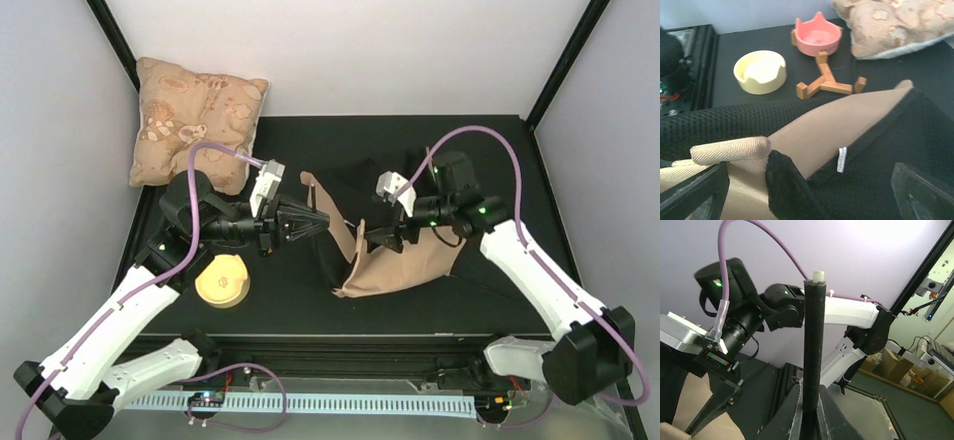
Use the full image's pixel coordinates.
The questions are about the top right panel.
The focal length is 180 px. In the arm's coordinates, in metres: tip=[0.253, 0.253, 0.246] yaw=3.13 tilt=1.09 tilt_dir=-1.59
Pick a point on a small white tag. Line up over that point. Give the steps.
Small white tag: pixel (842, 159)
Where the gripper would land: (808, 219)
Gap right in the picture ≈ 0.037 m
Gap up in the picture ≈ 0.046 m
Picture right, in the arm's axes = (cos(yaw), sin(yaw)) = (cos(3.13), sin(3.13)) = (-1.000, 0.012)
Picture up, in the arm's axes = (-sin(yaw), cos(yaw)) = (-0.012, -1.000)
Move = gap right × picture right + gap up × picture up = 0.037 × (-1.000, 0.012) + 0.046 × (-0.012, -1.000) = (-0.038, -0.046) m
Goal = tip + move = (0.253, 0.253) + (-0.038, -0.046) = (0.215, 0.207) m
Length of the move = √((-0.038)² + (-0.046)²) = 0.060 m
Lined up already (within 0.02 m)? 0.060 ≥ 0.02, so no
